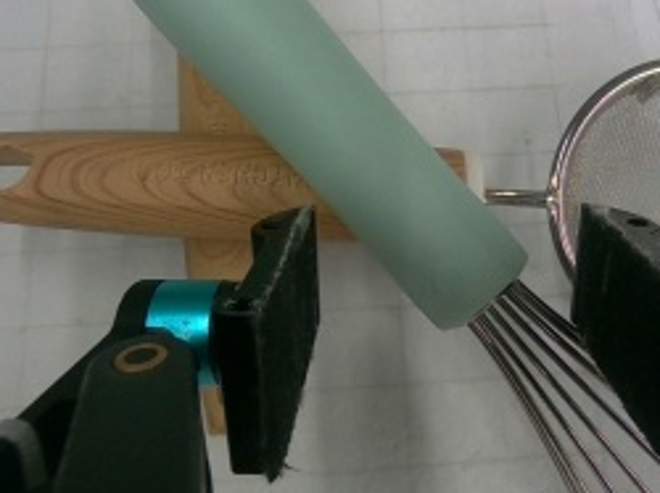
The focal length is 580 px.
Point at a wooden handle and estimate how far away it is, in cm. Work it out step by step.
Pixel: (159, 183)
Opposite edges: (121, 229), (125, 132)
Apparent size = √((125 - 121)² + (229 - 132)²) = 97 px
True size ≈ 2.0 cm
Depth = focal length · true size / apparent size = 580 · 2.0 / 97 = 12.0 cm
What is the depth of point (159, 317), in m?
0.075
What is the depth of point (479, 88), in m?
0.161
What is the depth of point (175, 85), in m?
0.159
